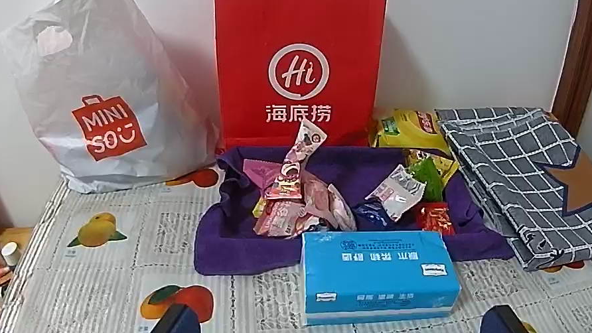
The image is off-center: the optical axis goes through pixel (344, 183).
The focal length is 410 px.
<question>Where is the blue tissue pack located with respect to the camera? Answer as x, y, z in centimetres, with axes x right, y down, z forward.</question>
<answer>(3.6, 8.1, 38.1)</answer>
